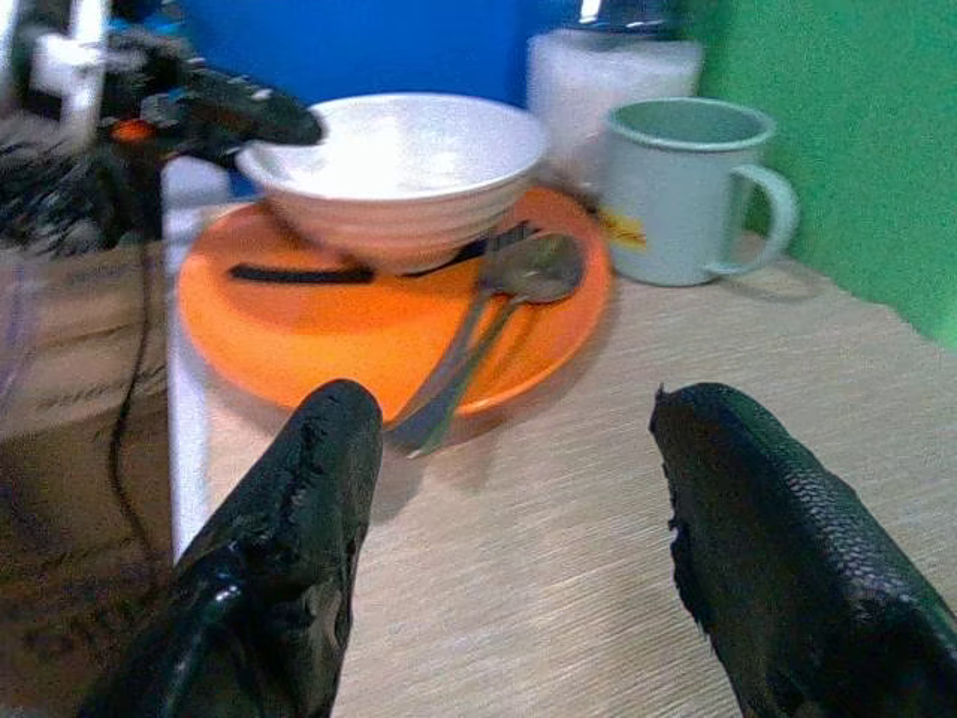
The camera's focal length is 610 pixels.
Q: To bring the cup at (682, 163) to the white bowl at (413, 172), is the motion to the right or to the left in the image?
A: Left
Q: Is a gripper opening of 8 cm too small to fit around the white bowl at (413, 172)?
A: Yep
Q: Is the cup at (682, 163) narrow enough to grasp if the fingers open to 6 cm?
A: Nope
Q: With respect to the cup at (682, 163), is the plate at (280, 340) on the right or the left as seen in the photo?
A: Left
